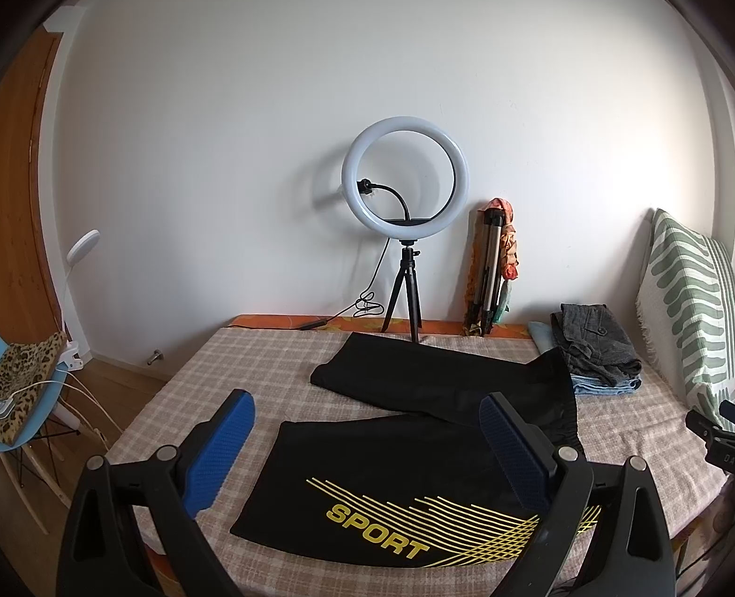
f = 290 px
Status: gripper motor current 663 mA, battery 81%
Tell me how far into the scene the checked table cover at (225, 370) sits, measured from the camera. In centimetres, please. Return JSON.
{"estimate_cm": 42.0}
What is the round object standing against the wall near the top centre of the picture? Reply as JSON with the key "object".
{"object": "ring light"}
How much more distant than pixel (474, 160) is pixel (140, 241)? In centimetres, please. Return JSON.
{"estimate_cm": 10.0}
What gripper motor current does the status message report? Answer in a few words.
663 mA
What distance is the folded tripod at (488, 266) from the camera at? In centimetres, please. Return JSON.
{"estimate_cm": 51.9}
Figure out whether pixel (484, 476) or pixel (332, 219) is nearer the camera. Return JSON.
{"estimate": "pixel (484, 476)"}
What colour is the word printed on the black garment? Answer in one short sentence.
The printed word is yellow.
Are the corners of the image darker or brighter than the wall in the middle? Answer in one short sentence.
The corners of the image are darker than the wall.
